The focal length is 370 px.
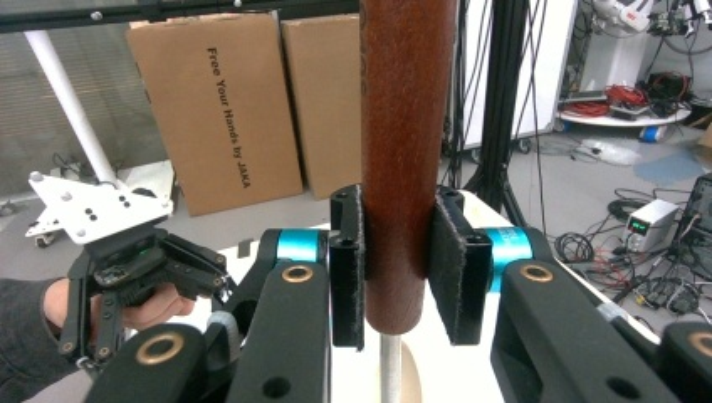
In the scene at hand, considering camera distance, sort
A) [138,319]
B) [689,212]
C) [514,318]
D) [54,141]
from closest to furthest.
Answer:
[514,318]
[138,319]
[689,212]
[54,141]

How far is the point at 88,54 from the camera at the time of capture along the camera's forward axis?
7.190 ft

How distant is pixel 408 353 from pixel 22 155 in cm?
263.9

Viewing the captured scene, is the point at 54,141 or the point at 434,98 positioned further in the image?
the point at 54,141

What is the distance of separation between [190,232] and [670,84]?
10.824 feet

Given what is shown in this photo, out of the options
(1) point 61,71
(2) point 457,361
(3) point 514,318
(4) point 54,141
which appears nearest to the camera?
(3) point 514,318

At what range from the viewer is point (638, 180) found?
1.946 meters

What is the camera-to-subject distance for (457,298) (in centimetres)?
8.1

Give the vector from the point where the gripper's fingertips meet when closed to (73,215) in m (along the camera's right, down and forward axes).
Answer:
(-0.193, 0.003, 0.122)

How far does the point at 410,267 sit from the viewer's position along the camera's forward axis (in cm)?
10.2

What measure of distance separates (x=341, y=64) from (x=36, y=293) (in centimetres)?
160.9

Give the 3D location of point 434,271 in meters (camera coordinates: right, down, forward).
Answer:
(0.021, 0.019, 0.098)

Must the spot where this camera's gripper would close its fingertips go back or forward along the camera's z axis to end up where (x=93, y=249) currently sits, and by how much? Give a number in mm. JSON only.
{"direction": "forward", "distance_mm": 134}

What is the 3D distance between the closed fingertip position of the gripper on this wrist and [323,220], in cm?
173.0

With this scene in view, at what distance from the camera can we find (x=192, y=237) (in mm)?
1794

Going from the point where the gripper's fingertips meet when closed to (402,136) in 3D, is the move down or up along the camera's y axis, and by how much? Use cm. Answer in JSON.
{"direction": "up", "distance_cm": 2.1}

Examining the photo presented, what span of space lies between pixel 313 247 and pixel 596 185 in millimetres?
2268

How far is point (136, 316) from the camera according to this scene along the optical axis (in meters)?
0.310

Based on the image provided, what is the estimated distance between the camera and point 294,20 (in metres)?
1.670

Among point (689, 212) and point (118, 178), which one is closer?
point (689, 212)

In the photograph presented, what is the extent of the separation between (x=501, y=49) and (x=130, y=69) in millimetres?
2210

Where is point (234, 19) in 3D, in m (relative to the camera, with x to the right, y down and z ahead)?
(-0.539, -0.801, 1.601)

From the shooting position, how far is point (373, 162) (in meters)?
0.088

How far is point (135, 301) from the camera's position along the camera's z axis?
1.012 feet

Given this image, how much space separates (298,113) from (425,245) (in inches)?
70.15

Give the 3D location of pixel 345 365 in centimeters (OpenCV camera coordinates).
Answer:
(-1.3, 18.0, 39.9)

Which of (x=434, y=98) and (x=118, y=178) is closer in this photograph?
(x=434, y=98)
